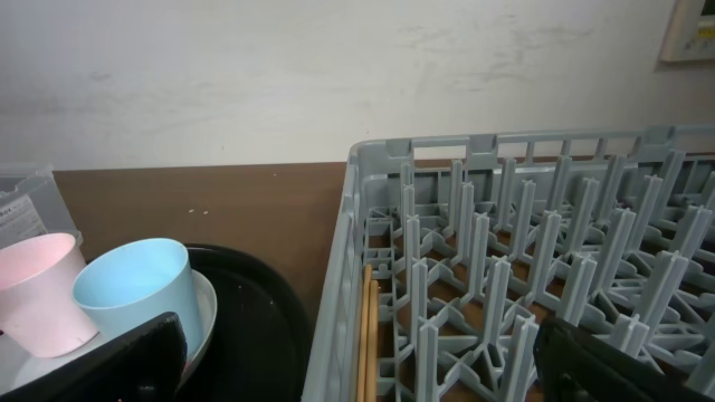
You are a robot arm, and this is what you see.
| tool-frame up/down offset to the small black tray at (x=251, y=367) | 16.6 centimeters down |
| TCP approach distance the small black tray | 13.1 centimeters |
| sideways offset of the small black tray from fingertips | 8.1 centimeters left |
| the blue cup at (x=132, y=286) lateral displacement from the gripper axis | 17.5 centimeters left |
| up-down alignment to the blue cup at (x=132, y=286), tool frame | 10.8 centimeters down |
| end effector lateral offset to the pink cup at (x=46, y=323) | 23.6 centimeters left |
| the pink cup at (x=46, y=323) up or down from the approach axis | down |
